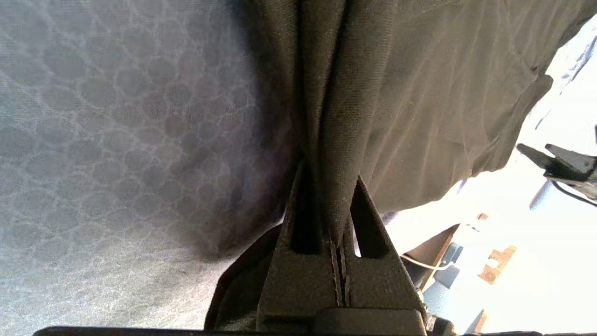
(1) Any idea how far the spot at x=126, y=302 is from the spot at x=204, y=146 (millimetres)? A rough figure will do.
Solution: approximately 70 mm
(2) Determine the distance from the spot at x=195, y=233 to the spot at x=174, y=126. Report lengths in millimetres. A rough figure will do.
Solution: approximately 48 mm
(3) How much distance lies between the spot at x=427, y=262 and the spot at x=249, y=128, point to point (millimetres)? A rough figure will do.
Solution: approximately 1533 mm
